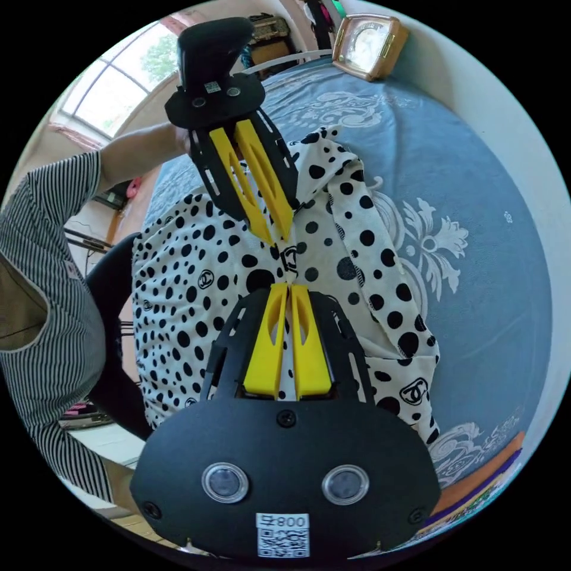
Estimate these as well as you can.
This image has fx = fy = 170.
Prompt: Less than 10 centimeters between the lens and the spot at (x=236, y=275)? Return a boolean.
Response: False

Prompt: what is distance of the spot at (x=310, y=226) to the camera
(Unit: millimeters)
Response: 235 millimeters.

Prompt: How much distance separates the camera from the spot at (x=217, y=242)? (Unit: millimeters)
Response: 291 millimeters.

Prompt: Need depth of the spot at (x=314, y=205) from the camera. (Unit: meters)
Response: 0.236 meters.

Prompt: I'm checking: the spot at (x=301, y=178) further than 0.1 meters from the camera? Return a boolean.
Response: True

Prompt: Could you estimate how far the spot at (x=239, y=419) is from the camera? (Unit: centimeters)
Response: 4.3 centimeters.

